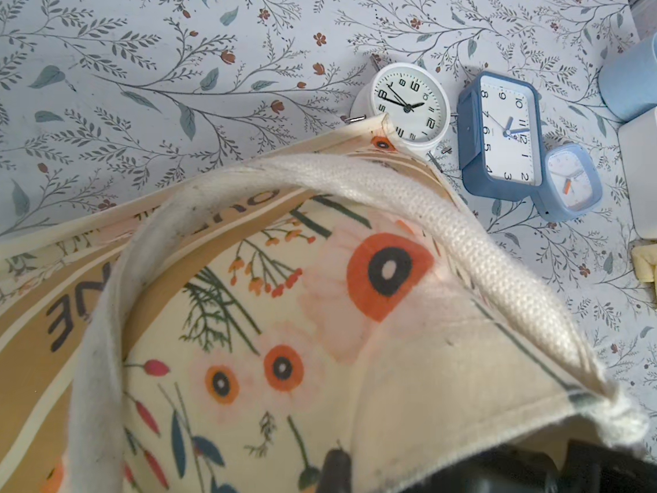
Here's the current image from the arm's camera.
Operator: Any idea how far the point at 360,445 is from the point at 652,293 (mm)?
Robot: 630 millimetres
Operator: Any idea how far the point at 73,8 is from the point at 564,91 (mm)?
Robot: 622 millimetres
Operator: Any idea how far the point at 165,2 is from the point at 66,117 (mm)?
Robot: 156 millimetres
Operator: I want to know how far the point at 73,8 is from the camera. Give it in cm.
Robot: 40.9 centimetres
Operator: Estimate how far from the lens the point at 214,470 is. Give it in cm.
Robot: 13.7 centimetres
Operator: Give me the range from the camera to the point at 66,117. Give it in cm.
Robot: 38.8 centimetres
